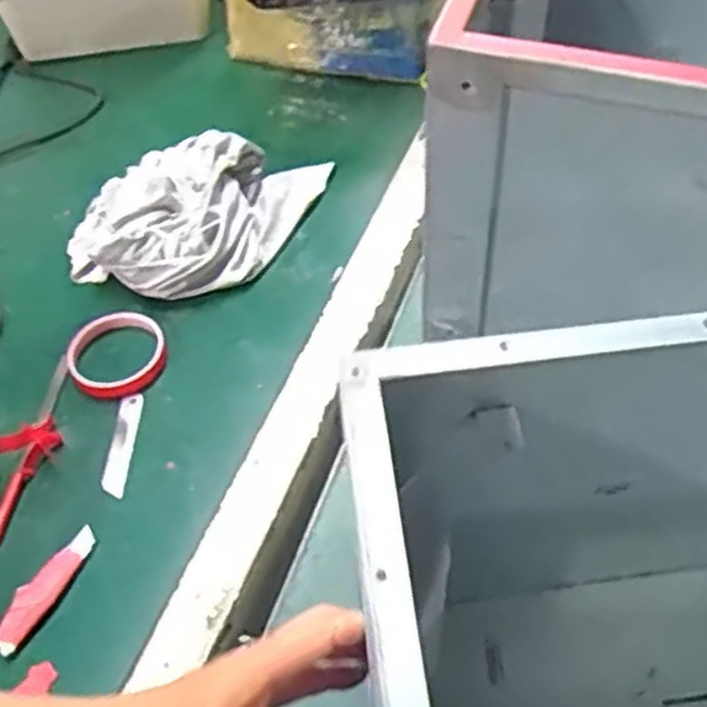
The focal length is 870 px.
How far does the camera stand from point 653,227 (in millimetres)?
609

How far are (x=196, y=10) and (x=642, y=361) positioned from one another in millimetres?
859

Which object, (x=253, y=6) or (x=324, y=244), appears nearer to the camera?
(x=324, y=244)

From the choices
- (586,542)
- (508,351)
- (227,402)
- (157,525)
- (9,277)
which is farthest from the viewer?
(9,277)

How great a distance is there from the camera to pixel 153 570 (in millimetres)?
661

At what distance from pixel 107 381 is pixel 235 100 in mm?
496

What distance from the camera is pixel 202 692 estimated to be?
36.5 cm

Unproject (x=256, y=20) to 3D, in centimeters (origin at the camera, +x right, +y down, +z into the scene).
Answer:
(-11.0, -38.2, 98.4)

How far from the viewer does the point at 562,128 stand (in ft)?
1.85

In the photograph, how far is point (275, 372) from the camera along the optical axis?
2.547 ft

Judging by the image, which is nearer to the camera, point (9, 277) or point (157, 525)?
point (157, 525)

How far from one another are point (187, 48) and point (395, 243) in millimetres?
462

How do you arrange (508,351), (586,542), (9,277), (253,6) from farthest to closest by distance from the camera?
(253,6)
(9,277)
(586,542)
(508,351)

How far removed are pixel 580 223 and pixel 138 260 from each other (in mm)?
395

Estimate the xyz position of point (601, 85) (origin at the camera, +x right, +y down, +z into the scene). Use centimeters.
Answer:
(15.5, -16.7, 52.6)

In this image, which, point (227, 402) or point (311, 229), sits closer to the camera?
point (227, 402)

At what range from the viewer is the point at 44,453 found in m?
0.73

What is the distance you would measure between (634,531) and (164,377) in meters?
0.42

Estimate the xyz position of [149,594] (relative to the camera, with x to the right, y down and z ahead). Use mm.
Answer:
(-147, 174, 646)

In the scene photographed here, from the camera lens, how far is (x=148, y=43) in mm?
1097

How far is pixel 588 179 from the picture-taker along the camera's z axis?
23.37 inches

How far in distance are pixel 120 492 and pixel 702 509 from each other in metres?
0.44

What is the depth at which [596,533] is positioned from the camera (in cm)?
57.8
